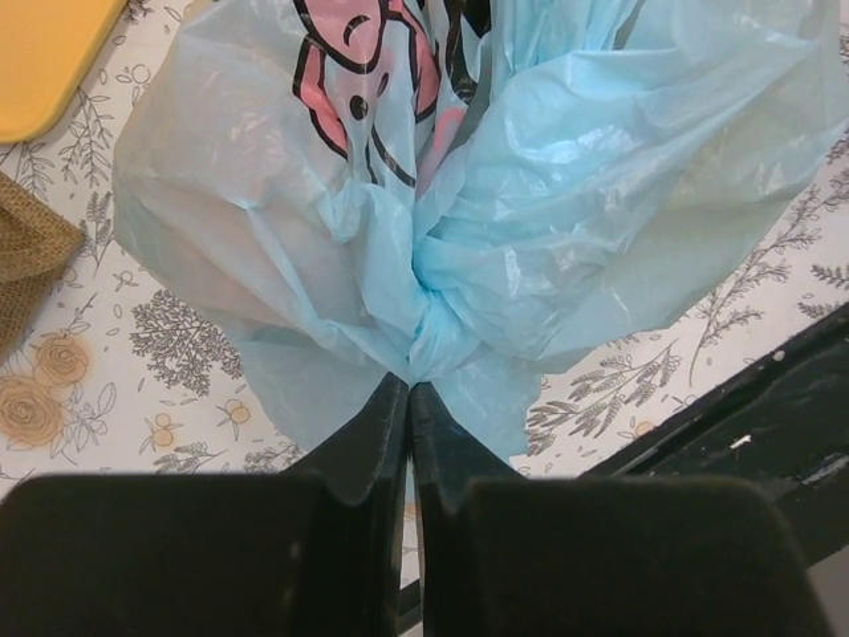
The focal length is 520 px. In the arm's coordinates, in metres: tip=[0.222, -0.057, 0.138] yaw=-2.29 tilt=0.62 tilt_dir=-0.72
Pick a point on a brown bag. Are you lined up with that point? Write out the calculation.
Brown bag: pixel (40, 242)
Going straight down, the gripper lands at: (411, 298)
Error right in the image ≈ -0.180 m
Error up in the image ≈ 0.029 m
Image right, in the arm's axes = (cos(yaw), sin(yaw)) = (cos(-2.29), sin(-2.29)) = (-0.659, -0.752)
Image up, in the arm's axes = (-sin(yaw), cos(yaw)) = (0.752, -0.659)
Move = error right * image right + error up * image up = -0.180 * (-0.659, -0.752) + 0.029 * (0.752, -0.659) = (0.140, 0.116) m
Target = tip + move = (0.222, -0.057) + (0.140, 0.116) = (0.362, 0.059) m
Distance to move = sqrt(0.140^2 + 0.116^2) = 0.182 m
Lined up (within 0.02 m)? 0.182 >= 0.02, so no
